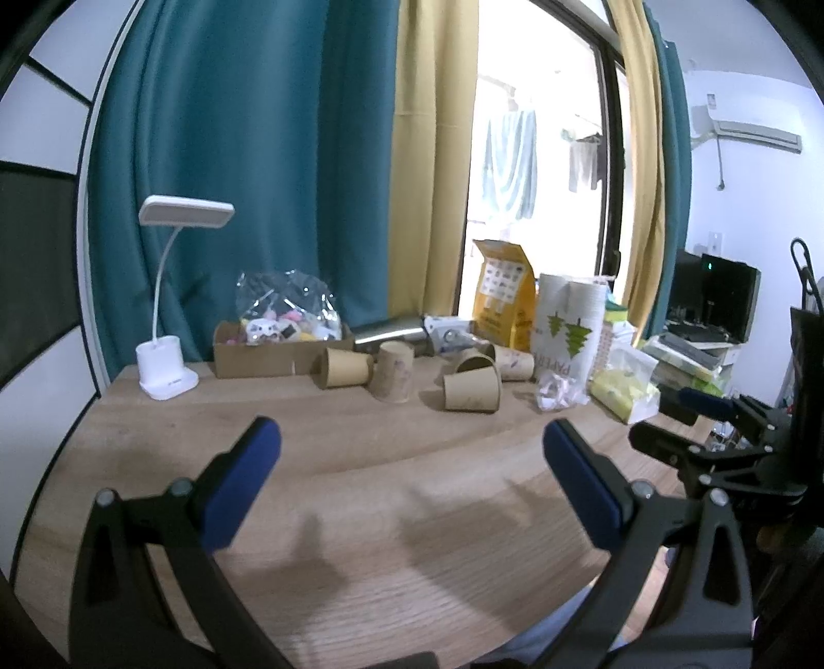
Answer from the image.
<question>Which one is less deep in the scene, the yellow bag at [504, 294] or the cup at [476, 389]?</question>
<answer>cup</answer>
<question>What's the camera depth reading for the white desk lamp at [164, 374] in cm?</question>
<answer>41.8</answer>
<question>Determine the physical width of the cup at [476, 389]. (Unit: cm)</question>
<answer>8.7</answer>
